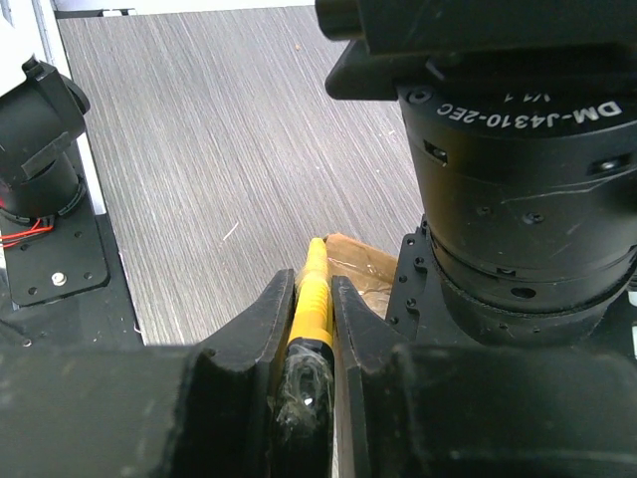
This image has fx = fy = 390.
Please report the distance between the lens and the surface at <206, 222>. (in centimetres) That's 37.7 centimetres.
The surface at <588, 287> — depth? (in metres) It's 0.100 metres away.
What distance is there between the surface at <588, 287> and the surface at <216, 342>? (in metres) roughly 0.094 metres
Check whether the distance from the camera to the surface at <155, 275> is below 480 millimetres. Yes.
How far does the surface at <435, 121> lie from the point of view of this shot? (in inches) I'd say 3.0 inches.
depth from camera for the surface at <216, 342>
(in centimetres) Around 8.2 centimetres.
